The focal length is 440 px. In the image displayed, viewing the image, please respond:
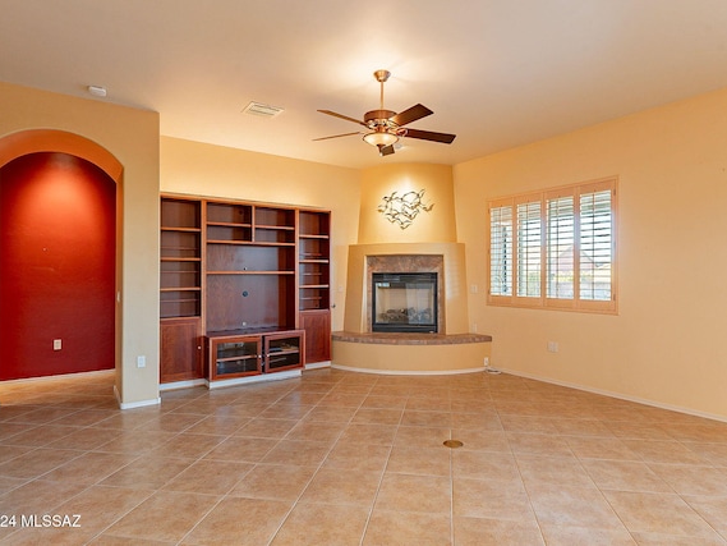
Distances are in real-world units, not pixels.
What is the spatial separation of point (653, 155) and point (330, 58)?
137 inches

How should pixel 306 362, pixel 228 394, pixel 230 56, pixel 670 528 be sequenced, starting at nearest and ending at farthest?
pixel 670 528
pixel 230 56
pixel 228 394
pixel 306 362

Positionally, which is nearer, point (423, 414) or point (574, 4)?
point (574, 4)

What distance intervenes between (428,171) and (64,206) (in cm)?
508

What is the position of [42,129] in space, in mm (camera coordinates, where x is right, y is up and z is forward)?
(-2987, 1336, 4191)

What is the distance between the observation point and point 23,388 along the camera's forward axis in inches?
213

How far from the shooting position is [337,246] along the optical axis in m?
6.92

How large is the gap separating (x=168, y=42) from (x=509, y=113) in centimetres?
328

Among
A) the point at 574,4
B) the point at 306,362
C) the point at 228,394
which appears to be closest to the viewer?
the point at 574,4

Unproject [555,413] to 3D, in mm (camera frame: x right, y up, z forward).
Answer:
(1910, -1398, 4292)

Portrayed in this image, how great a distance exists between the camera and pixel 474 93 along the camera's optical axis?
4.14m

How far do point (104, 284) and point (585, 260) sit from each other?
6.37m

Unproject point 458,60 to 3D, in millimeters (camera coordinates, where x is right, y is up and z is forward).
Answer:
(765, 1709, 3503)

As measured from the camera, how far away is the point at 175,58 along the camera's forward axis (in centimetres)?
355

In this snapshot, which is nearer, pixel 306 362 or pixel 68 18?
pixel 68 18

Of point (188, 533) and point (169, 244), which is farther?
point (169, 244)

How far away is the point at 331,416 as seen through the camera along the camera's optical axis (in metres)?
4.31

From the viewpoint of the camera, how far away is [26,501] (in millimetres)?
2729

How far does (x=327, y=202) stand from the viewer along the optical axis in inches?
267

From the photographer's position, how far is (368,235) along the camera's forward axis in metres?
6.92

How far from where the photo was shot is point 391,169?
6789mm

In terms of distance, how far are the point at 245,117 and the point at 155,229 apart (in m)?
1.55

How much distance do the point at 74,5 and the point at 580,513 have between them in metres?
4.42
